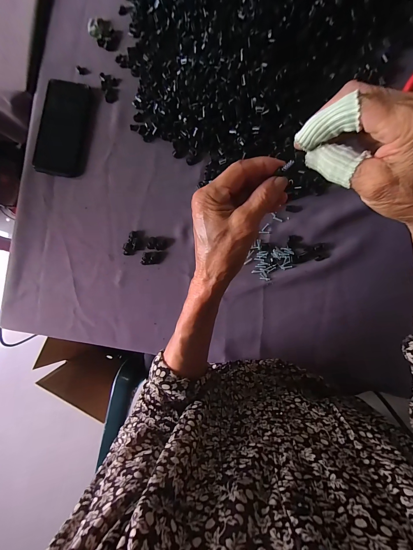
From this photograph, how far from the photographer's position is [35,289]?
0.444 m

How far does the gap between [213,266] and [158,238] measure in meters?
0.218

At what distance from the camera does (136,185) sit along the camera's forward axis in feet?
1.387

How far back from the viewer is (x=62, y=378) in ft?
2.373

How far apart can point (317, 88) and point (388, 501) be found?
50.3 centimetres

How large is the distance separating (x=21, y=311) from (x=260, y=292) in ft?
1.363

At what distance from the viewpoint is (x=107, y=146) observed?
1.424 feet

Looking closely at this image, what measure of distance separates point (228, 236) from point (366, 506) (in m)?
0.223

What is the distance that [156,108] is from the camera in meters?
0.411

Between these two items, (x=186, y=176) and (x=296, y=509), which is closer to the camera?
(x=296, y=509)

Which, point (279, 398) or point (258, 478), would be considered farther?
point (279, 398)

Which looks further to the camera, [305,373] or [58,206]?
[58,206]

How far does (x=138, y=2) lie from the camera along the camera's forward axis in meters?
0.420

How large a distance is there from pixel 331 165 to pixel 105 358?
914mm

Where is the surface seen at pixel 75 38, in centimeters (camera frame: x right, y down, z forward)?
(-23.2, -41.7, 44.4)

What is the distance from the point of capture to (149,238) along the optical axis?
1.355 ft

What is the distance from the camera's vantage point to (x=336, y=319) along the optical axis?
38.2cm

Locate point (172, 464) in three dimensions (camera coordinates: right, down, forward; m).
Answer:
(-0.027, 0.150, 0.199)

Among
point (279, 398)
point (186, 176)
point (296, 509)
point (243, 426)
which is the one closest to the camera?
point (296, 509)

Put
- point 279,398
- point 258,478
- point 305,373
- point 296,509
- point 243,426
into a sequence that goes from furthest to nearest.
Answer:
1. point 305,373
2. point 279,398
3. point 243,426
4. point 258,478
5. point 296,509

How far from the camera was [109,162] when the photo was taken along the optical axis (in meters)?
0.432

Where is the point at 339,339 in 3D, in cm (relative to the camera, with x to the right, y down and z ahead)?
(19.9, 9.6, 37.5)

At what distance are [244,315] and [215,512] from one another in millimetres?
254
